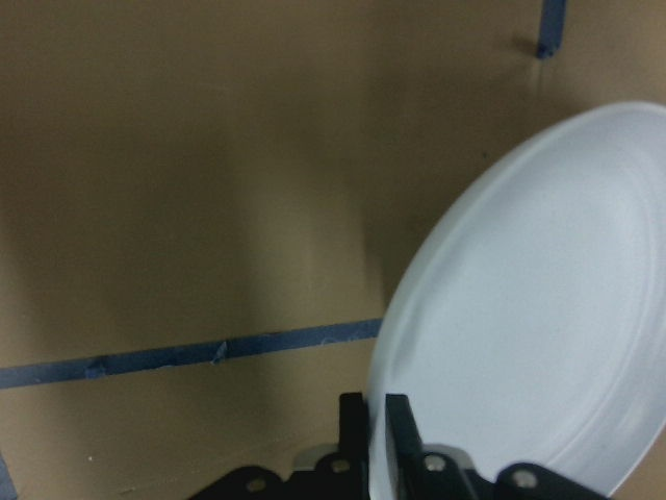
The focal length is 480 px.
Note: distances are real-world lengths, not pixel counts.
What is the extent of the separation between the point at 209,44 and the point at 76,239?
0.284ft

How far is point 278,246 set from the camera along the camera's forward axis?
0.645 feet

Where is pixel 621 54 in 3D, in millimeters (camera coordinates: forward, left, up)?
(194, -115, 79)

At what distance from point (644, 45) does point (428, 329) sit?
0.475 ft

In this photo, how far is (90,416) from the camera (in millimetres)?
211

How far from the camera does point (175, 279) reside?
0.19m

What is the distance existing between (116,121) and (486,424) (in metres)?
0.21

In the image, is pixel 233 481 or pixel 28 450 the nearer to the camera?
pixel 233 481

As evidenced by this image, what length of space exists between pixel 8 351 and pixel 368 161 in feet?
0.53

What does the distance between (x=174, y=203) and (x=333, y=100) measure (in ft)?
0.23

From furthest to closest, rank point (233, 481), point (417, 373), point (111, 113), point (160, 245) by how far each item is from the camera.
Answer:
point (417, 373)
point (160, 245)
point (111, 113)
point (233, 481)

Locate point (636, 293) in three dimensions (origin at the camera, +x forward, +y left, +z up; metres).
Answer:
(0.233, -0.145, -0.020)

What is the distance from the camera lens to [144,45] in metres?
0.16

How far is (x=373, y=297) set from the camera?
0.21 m

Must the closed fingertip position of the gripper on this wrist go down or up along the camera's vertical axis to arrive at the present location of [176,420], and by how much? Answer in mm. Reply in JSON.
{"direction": "down", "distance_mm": 19}

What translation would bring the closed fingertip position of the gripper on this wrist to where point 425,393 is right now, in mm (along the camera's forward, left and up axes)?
(52, -27, -5)

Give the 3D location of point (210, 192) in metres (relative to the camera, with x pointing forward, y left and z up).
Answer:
(0.183, 0.047, 0.023)

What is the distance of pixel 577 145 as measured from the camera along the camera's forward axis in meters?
0.19

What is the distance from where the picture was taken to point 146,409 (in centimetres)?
21.5

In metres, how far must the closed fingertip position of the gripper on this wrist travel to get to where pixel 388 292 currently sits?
0.07

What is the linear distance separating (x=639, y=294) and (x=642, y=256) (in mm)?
21

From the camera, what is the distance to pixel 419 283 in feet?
0.64

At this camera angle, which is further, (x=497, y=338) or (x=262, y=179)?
(x=497, y=338)

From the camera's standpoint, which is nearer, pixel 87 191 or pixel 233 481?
pixel 233 481

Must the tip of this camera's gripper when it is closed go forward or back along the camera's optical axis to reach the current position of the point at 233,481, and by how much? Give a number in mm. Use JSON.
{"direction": "back", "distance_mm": 54}

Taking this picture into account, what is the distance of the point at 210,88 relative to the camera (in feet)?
0.56

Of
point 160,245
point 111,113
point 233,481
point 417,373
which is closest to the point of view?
point 233,481
